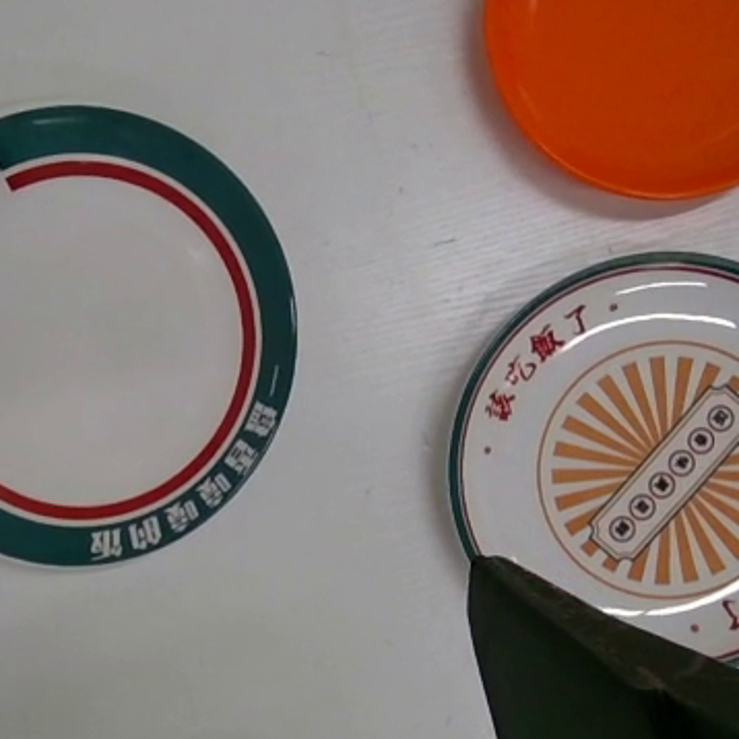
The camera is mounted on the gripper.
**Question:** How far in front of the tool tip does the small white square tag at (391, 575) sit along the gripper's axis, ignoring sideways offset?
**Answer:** I'd need a view that shows the small white square tag, and this one doesn't.

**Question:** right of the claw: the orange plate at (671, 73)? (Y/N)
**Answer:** Y

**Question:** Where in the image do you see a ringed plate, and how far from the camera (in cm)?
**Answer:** (73, 337), 36cm

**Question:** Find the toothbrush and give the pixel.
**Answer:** I can't see the toothbrush here.

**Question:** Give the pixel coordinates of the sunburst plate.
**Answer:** (665, 461)

